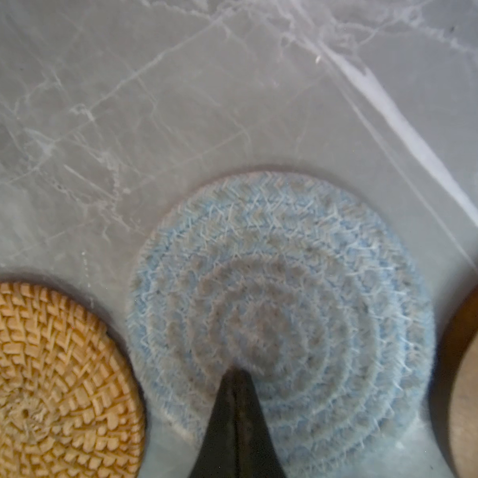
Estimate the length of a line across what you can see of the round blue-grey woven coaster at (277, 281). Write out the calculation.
Real size ≈ 10.4 cm
Opposite edges: (134, 271), (430, 369)
Size in the image = √((430 - 134)² + (369 - 271)²) = 312 px
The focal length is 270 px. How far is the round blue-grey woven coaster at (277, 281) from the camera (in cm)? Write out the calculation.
Depth = focal length · real size / size in the image = 270 · 10.4 / 312 = 9.0 cm
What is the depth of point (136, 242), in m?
0.101
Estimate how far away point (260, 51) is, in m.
0.086
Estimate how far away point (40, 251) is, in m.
0.107
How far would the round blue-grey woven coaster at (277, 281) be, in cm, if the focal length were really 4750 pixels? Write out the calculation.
Depth = focal length · real size / size in the image = 4750 · 10.4 / 312 = 158.3 cm
